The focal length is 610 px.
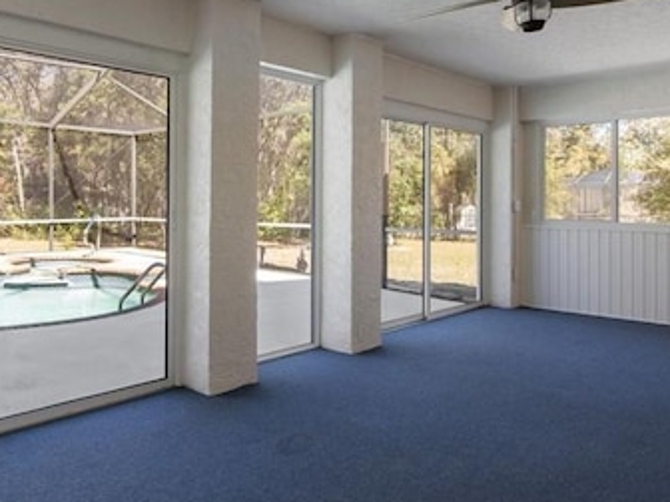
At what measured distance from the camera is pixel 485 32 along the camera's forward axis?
4830 mm

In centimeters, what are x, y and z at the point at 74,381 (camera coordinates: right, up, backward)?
(-174, -87, -392)

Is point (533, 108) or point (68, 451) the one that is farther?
point (533, 108)

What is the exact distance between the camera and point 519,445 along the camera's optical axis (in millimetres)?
3363

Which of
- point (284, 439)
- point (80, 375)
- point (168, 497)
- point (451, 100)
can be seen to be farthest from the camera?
point (451, 100)

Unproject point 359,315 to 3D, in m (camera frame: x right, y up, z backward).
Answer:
(0.18, -0.52, -5.09)

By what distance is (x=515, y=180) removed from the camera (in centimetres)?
724

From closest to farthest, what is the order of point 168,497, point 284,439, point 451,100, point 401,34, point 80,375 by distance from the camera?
point 168,497
point 284,439
point 80,375
point 401,34
point 451,100

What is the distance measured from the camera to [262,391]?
159 inches

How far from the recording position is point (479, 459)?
316 centimetres

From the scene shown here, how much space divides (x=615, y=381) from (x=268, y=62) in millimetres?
3346

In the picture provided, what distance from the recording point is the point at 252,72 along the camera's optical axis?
4006 millimetres

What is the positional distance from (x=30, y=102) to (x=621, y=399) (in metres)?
4.23

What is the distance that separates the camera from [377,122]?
203 inches

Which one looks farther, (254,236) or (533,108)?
(533,108)

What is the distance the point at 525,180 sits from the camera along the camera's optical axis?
746 cm

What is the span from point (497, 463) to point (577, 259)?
4.54 metres

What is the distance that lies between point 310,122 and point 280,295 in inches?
65.4

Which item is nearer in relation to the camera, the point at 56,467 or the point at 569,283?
the point at 56,467

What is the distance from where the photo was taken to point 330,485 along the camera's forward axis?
2807 mm

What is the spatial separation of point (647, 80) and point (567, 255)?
6.60ft

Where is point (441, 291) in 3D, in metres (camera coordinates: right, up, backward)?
(1.11, -0.42, -6.76)

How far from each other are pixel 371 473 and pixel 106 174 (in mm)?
2713
